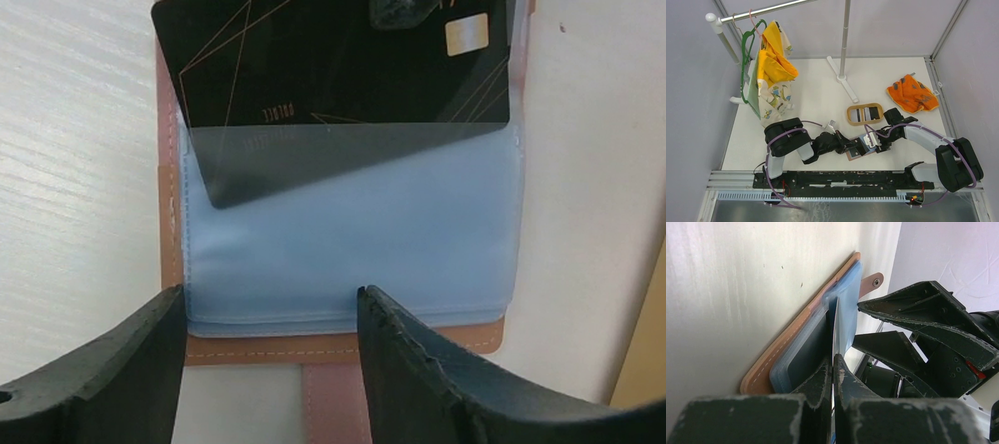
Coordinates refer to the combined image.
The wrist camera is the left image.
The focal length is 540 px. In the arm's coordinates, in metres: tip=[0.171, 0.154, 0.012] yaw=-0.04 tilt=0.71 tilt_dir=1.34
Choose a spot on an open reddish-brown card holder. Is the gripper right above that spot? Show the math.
Open reddish-brown card holder: at (349, 256)
Spot straight below the gripper: (270, 295)
Error right in the image ~ 0.022 m
Error up in the image ~ 0.011 m
Image right, in the arm's axes = (cos(yaw), sin(yaw)) = (cos(-0.04), sin(-0.04)) = (0.999, -0.040)
Image up, in the arm's axes = (-sin(yaw), cos(yaw)) = (0.040, 0.999)
Move = error right * image right + error up * image up = 0.022 * (0.999, -0.040) + 0.011 * (0.040, 0.999) = (0.022, 0.010) m
Target = tip + move = (0.171, 0.154) + (0.022, 0.010) = (0.193, 0.164) m
Distance to move = sqrt(0.022**2 + 0.010**2) = 0.024 m
Lined up (within 0.02 m)? 0.024 >= 0.02, so no
